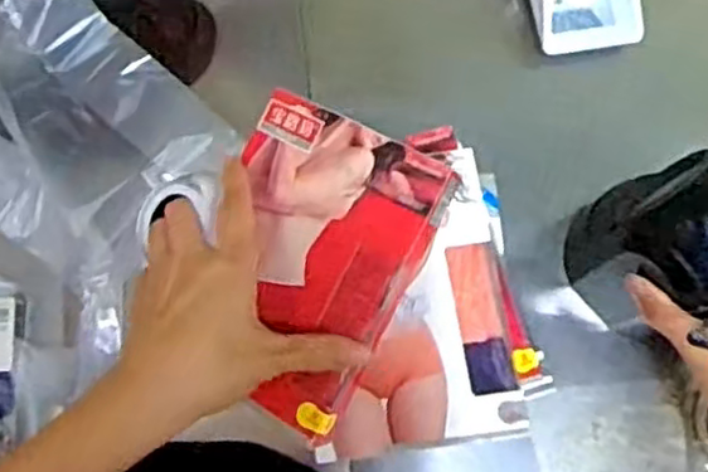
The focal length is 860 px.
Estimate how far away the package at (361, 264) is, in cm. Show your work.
Opposite edges: (392, 139), (257, 406)
True span ≈ 16.8 cm
Span in the image = √((392 − 257)² + (406 − 139)²) = 299 px
Depth = focal length × true span ÷ span in the image = 860 × 16.8 ÷ 299 = 48.3 cm
